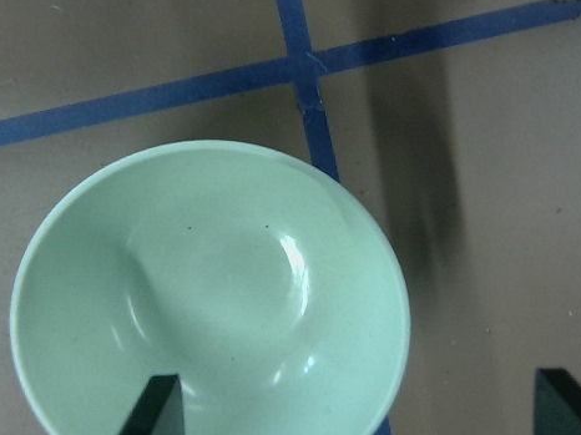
horizontal and vertical end effector correction for the mint-green bowl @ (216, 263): left by 5.2 cm, then up by 1.2 cm
the mint-green bowl along-axis offset from the jaw tips: 8.2 cm
